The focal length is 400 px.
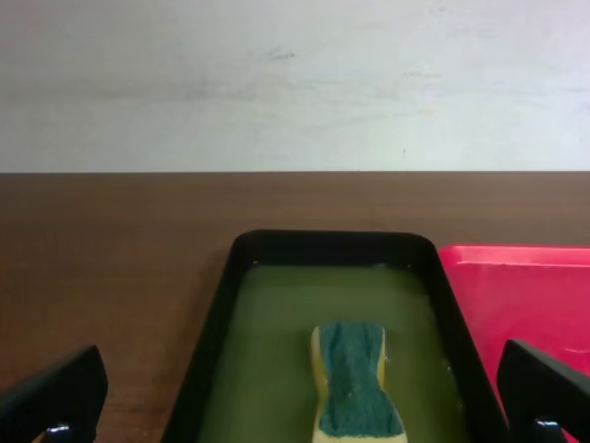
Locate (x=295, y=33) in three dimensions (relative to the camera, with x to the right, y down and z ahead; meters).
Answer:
(0.001, -0.251, 0.533)

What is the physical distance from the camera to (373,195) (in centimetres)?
55.1

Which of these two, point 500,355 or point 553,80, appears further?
point 553,80

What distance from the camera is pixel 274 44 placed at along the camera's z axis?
0.541 m

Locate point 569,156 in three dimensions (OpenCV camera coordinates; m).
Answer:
(0.424, -0.100, 0.599)

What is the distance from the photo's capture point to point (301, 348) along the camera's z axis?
312mm

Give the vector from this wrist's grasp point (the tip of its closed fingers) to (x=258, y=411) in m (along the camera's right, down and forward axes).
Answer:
(-0.026, 0.093, 0.171)

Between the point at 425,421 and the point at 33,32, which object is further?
the point at 33,32

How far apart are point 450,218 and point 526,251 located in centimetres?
10.4

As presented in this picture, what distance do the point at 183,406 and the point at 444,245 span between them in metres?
0.319

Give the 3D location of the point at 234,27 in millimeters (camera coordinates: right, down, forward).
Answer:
(-81, -258, 533)

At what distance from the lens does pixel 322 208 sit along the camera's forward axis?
51.8cm

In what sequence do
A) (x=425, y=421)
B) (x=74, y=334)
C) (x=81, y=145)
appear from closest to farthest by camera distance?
(x=425, y=421), (x=74, y=334), (x=81, y=145)

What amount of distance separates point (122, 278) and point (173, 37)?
337 mm

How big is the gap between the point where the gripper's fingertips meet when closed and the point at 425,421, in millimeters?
205

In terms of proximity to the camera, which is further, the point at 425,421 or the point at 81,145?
the point at 81,145

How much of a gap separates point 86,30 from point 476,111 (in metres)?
0.554

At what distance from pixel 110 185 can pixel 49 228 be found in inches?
4.98

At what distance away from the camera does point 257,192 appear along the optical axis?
56.2 centimetres

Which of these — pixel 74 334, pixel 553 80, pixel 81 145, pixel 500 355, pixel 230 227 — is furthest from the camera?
pixel 81 145

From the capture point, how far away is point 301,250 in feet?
1.305

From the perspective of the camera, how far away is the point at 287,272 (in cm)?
39.6

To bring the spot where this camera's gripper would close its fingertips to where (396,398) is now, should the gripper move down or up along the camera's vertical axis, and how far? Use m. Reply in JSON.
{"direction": "down", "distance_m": 0.088}

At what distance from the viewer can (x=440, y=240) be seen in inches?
17.63

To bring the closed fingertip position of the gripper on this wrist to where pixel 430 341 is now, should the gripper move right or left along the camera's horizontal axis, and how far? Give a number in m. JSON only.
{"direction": "right", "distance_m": 0.107}

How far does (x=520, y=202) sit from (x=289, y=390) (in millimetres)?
418

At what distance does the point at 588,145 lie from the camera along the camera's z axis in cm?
58.9
